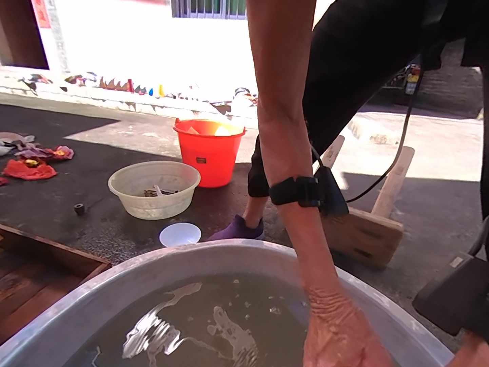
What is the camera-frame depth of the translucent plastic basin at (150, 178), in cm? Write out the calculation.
Edges: (107, 184), (200, 179)
Actual size parallel to the image plane: about 37.7 cm
Size in the image = sqrt((200 - 107)^2 + (184 - 179)^2) = 93 px
Focal length: about 220 px
Depth = focal length * actual size / size in the image = 220 * 37.7 / 93 = 89.2 cm
